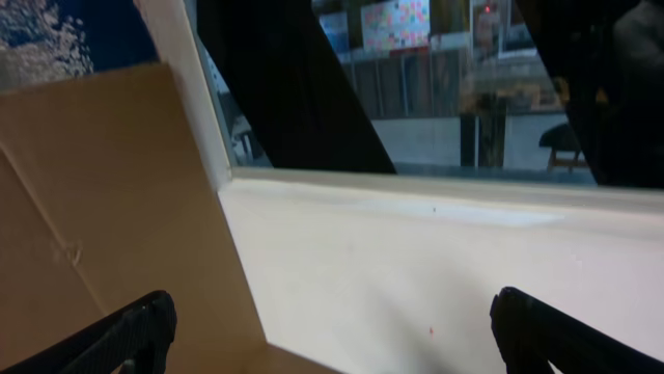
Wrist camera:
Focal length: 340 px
* **the grey garment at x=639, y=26 L/R of the jaws:** right
* **wrist image vertical delta from the gripper axis to the grey garment:** up 7.0cm
* **camera-to-grey garment distance:** 27.1cm
